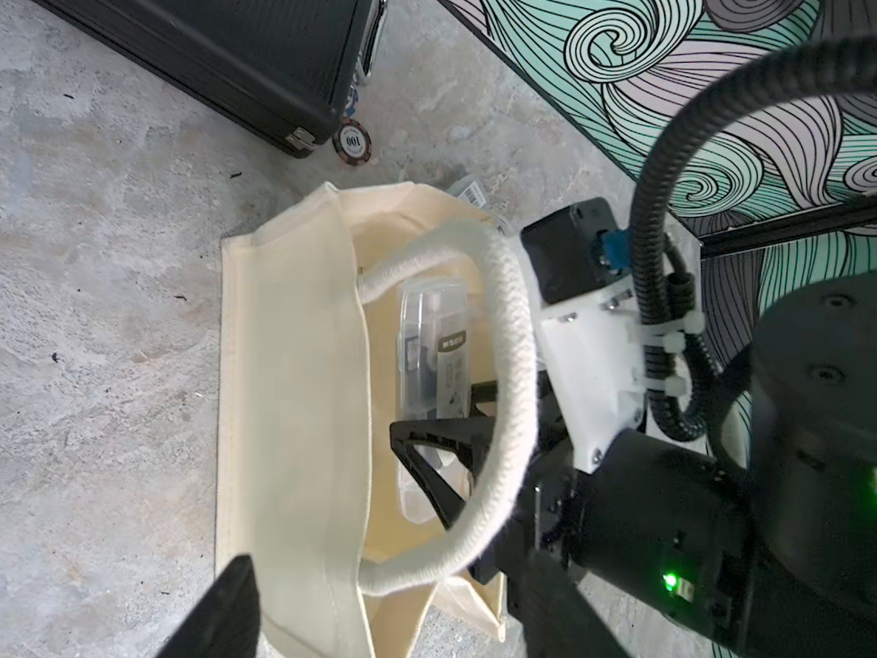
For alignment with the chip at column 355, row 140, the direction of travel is left.
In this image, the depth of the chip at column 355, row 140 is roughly 45.1 cm.
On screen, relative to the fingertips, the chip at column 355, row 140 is higher.
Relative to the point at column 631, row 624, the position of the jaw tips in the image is higher.
